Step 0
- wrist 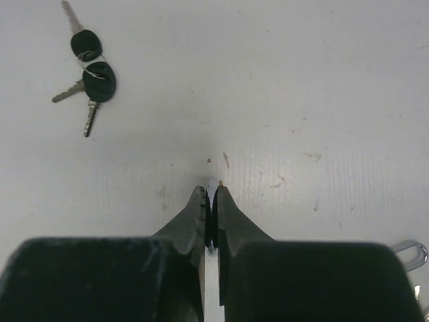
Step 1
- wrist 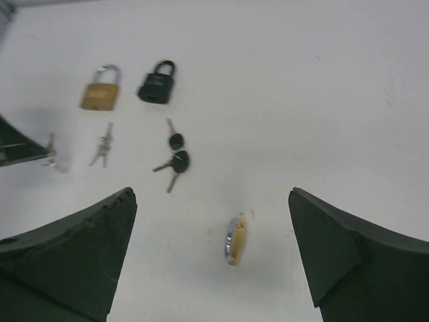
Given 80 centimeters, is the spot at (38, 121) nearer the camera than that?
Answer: yes
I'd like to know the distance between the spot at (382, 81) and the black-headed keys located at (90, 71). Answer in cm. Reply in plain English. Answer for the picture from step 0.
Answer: The distance is about 28.0 centimeters.
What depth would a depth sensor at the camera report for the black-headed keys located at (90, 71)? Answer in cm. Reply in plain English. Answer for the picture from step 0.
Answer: 23.5 centimeters or so.
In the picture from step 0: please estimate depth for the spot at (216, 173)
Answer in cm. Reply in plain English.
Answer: Depth: 24.7 centimeters.
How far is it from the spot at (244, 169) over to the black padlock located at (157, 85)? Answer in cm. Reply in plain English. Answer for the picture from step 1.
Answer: About 21.0 centimeters.
